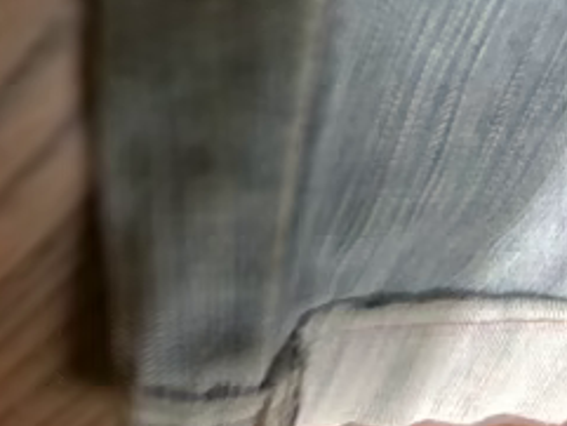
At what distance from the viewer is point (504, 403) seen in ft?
0.581

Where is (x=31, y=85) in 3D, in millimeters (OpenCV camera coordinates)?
(-31, -16, 89)

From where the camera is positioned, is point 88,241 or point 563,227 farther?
point 563,227

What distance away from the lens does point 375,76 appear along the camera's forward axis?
10.6 cm

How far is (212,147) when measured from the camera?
0.105 m

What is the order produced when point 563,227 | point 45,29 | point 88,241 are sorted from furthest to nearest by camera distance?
point 563,227, point 88,241, point 45,29

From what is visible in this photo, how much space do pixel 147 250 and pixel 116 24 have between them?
3.7 cm

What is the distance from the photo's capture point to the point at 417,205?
0.126 meters

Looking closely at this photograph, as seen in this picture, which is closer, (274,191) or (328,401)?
(274,191)

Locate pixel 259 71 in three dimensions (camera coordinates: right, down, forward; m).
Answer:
(-0.003, -0.018, 0.099)

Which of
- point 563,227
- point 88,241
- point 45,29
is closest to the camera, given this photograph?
point 45,29

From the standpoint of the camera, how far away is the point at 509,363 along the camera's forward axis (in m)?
0.167

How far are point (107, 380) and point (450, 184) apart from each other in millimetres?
66

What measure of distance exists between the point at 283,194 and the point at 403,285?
3.5 cm

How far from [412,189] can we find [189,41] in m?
0.047

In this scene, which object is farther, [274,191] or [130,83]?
[274,191]

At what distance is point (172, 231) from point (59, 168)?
0.020 metres

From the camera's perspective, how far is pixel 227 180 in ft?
0.358

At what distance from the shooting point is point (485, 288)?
147 millimetres

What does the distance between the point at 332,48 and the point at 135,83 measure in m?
0.026

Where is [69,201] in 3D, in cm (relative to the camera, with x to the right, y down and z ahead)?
(-3.0, -0.2, 10.3)

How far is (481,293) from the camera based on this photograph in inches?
5.80

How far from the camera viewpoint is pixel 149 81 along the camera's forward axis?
0.309ft
